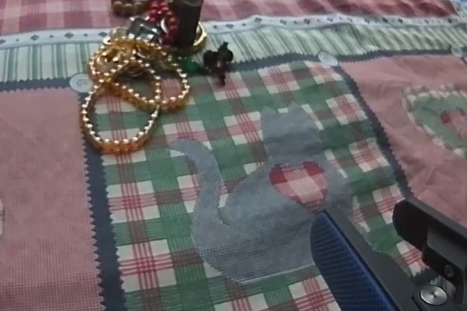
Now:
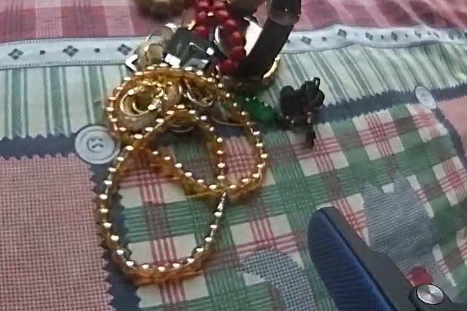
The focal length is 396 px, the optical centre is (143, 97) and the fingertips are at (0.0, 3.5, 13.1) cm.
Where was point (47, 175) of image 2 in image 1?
[52, 98]
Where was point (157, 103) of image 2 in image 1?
[118, 57]
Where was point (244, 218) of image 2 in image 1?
[172, 121]
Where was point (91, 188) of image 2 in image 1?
[78, 104]
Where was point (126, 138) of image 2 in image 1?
[99, 76]
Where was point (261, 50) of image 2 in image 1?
[185, 26]
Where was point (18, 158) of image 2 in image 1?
[35, 89]
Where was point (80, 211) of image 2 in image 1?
[70, 116]
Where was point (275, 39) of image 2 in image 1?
[191, 17]
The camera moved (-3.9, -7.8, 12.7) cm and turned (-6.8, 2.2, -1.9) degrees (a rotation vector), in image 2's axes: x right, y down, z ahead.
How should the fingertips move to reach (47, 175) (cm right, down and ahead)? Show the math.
Match in image 1: (52, 98)
Lens distortion: small
Without the rotation = (52, 98) rotated by (6.8, -2.2, 1.9) degrees = (36, 47)
Parallax in y = 47 - 175 = -128 px
Pixels from centre = 47 - 97 = -50 px
Depth = (focal length * move down - pixels from centre * move ahead) / parallax = (396 * (-7.8) - (-50) * 12.7) / (-128) = (-3088.8 - (-635)) / (-128) = -2453.8 / (-128) = 19.2 cm
Right of the camera ≈ -4.8 cm
Down from the camera ≈ 3.9 cm
Offset = (right, down, depth) - fingertips = (-4.8, 3.9, 19.2) - (0.0, 3.5, 13.1) = (-4.8, 0.4, 6.1) cm
Would closing now pinch that exact spot? no
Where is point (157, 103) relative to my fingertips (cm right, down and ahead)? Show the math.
Match in image 1: (118, 57)
Lens distortion: small
Without the rotation = (118, 57) rotated by (6.8, -2.2, 1.9) degrees = (104, 7)
Parallax in y = 7 - 103 = -96 px
Pixels from centre = 7 - 97 = -90 px
Depth = (focal length * move down - pixels from centre * move ahead) / parallax = (396 * (-7.8) - (-90) * 12.7) / (-96) = (-3088.8 - (-1143)) / (-96) = -1945.8 / (-96) = 20.3 cm
Right of the camera = (x - centre x) * depth / focal length = (157 - 143) * 20.3 / 396 = 0.7 cm
Down from the camera = (y - centre y) * depth / focal length = (103 - 97) * 20.3 / 396 = 0.3 cm
Offset = (right, down, depth) - fingertips = (0.7, 0.3, 20.3) - (0.0, 3.5, 13.1) = (0.7, -3.2, 7.2) cm
Would closing now pinch that exact spot? no
